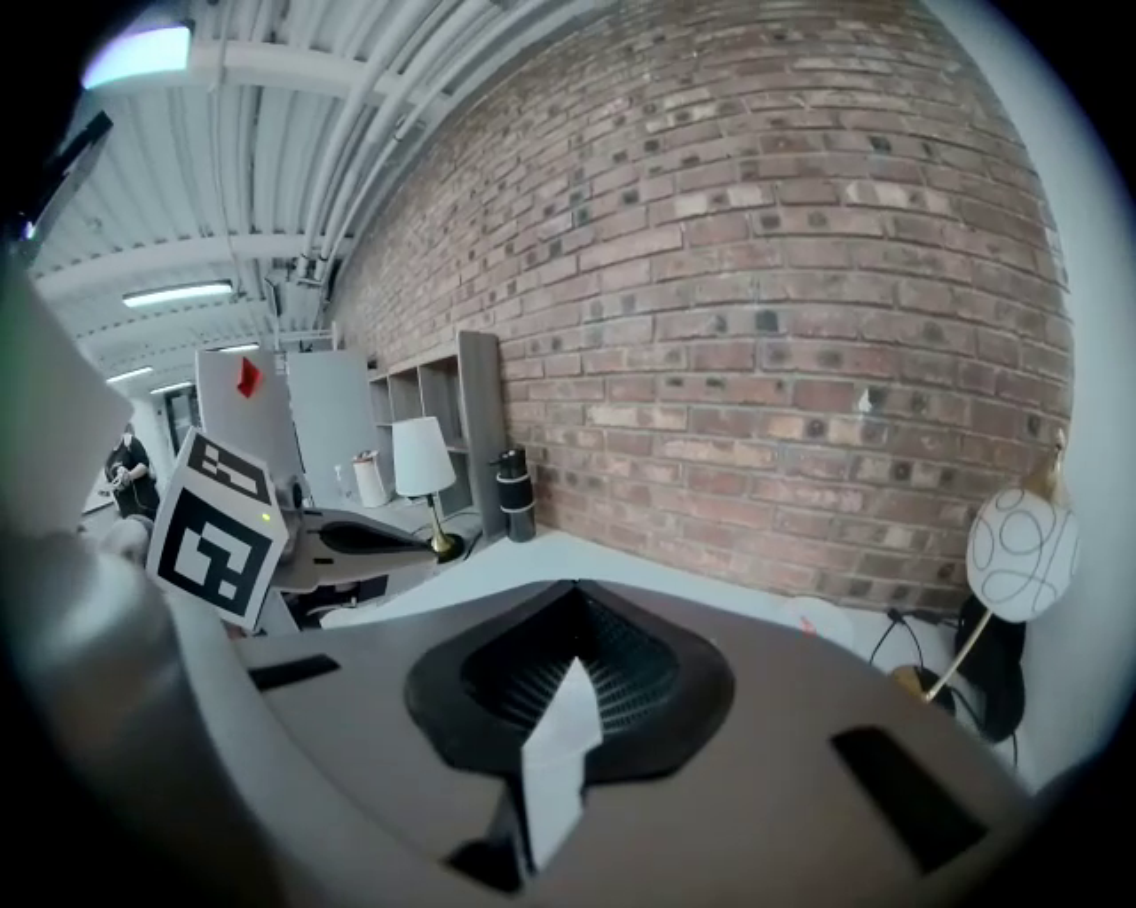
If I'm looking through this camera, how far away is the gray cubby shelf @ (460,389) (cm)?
66.8 centimeters
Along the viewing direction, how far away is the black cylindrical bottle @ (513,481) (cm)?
66.5 centimeters
